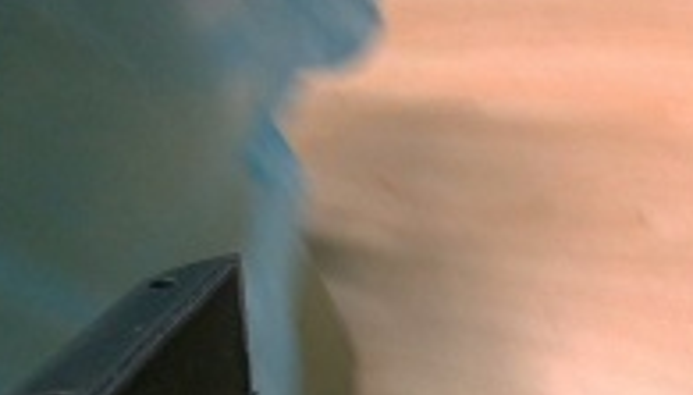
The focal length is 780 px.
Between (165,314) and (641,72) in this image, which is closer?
(165,314)

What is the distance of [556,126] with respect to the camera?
34.3cm

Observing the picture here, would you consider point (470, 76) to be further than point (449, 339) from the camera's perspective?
Yes

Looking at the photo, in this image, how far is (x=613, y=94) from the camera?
0.343 m

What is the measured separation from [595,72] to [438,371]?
180 millimetres

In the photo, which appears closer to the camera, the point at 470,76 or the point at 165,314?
the point at 165,314

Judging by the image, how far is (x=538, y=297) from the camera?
268 mm

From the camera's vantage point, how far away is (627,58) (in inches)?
14.19

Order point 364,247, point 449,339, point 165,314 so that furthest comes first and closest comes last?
point 364,247, point 449,339, point 165,314

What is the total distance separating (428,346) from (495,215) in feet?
0.227

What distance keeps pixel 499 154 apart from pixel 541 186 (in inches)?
1.44

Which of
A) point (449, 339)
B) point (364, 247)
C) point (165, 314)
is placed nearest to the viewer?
point (165, 314)

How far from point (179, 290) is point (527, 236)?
0.726ft

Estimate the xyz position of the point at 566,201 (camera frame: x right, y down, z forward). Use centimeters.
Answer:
(8.9, 0.1, 30.2)

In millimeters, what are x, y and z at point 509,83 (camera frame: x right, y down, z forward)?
(84, -58, 390)

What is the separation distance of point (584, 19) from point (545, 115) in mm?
87

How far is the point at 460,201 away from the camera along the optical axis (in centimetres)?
33.2

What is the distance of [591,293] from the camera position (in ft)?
0.845

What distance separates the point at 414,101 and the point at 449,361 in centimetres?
18.7

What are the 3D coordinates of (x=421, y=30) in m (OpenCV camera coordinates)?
(0.048, -0.102, 0.484)

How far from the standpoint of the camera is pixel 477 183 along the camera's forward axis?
33.6 cm

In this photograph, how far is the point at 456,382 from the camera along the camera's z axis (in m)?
0.256

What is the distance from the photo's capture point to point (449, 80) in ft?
1.375
